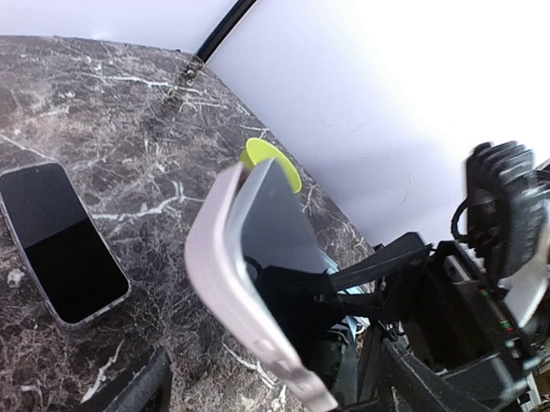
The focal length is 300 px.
[request] Lateral offset, tool tip to the dark phone seen at <82, 282>?
[reply] The lateral move that lines the hand up with the dark phone seen at <82, 282> is 0.146 meters to the left.
[request] Measured only along the gripper's pointing direction, how far away from the fingertips is the dark phone seen at <82, 282>?
[reply] The along-axis distance from the fingertips to the dark phone seen at <82, 282> works out to 0.089 meters.
